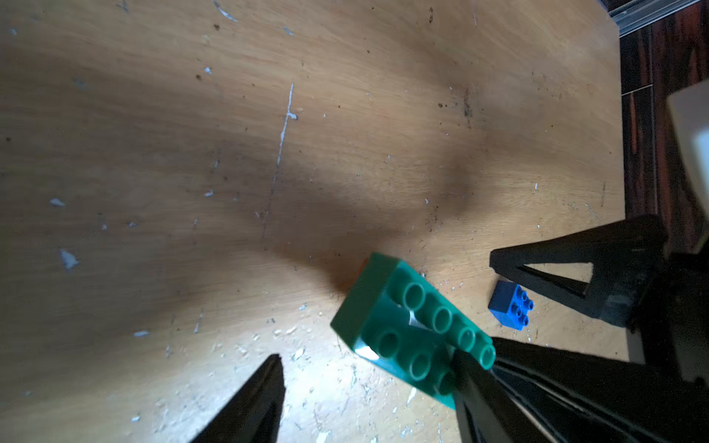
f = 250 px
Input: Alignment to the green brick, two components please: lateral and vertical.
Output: 0.5in right, then 0.8in up
